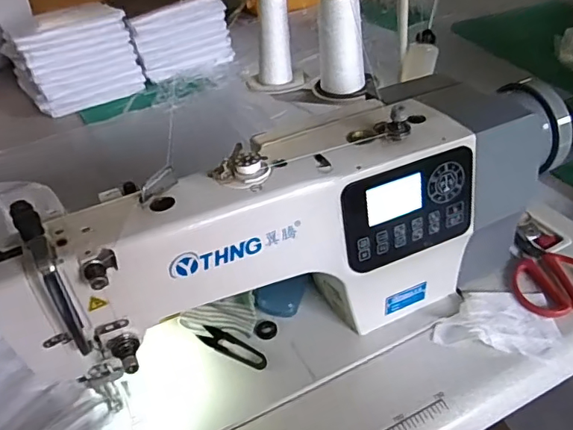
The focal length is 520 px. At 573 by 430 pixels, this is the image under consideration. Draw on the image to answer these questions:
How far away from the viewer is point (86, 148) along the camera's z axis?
2.561 meters

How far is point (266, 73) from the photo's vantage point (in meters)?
0.946

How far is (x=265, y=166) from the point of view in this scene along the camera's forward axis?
0.491m

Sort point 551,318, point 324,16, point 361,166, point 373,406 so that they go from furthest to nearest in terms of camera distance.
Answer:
point 324,16, point 551,318, point 373,406, point 361,166

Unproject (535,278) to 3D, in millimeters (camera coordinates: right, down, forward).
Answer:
(315, 81, 642)

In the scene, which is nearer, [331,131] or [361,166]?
[361,166]

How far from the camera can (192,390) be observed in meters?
0.572

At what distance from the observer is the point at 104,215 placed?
451 mm

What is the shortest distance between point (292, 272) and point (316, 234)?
0.045 m

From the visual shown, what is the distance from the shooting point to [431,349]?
1.896ft

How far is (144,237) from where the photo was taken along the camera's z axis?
0.425 m

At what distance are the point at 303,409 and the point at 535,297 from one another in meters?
0.315

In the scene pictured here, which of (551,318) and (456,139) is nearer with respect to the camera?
(456,139)

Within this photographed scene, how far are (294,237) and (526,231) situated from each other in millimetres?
416

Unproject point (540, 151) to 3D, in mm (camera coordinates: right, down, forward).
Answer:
(286, -72, 571)

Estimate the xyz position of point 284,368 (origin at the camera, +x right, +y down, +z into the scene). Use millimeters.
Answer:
(-2, 171, 577)

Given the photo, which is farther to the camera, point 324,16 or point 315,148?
point 324,16

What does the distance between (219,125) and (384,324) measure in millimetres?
2343

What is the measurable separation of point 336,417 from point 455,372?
137mm

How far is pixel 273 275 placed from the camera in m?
0.495

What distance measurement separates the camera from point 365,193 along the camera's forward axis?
486 mm

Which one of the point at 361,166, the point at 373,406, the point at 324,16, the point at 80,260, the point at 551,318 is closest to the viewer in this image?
the point at 80,260

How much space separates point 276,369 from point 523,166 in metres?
0.359
